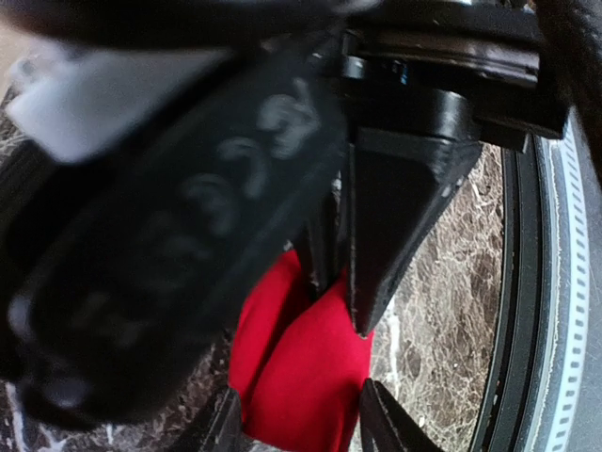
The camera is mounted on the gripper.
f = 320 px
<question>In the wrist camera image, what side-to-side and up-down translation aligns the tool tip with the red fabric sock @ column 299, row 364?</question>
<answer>0.0 cm left, 0.7 cm up</answer>
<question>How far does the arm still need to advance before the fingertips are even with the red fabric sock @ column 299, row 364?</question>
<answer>0.7 cm</answer>
